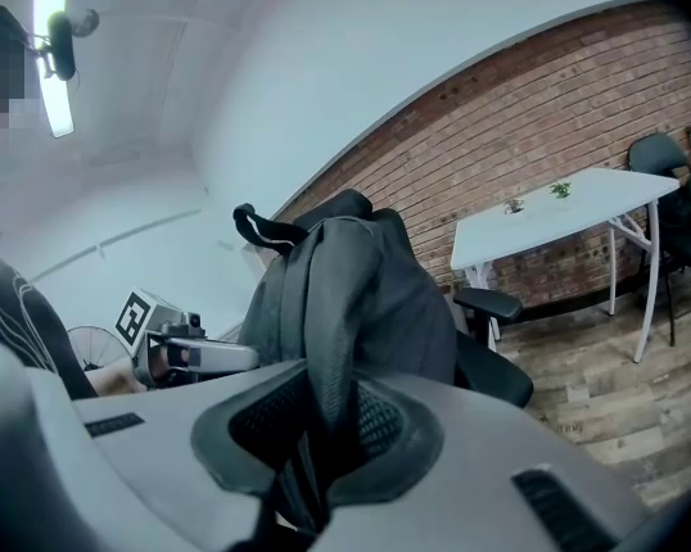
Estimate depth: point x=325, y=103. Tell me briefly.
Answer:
Around 87.1 centimetres.
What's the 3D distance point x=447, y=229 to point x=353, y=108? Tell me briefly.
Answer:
Straight line: 84.8 centimetres.
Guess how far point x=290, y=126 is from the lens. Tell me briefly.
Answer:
Estimated at 104.1 centimetres.
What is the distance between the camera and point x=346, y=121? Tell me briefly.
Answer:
Approximately 88.6 centimetres.
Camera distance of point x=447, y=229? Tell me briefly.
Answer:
Point x=447, y=229 sits about 102.4 centimetres away.
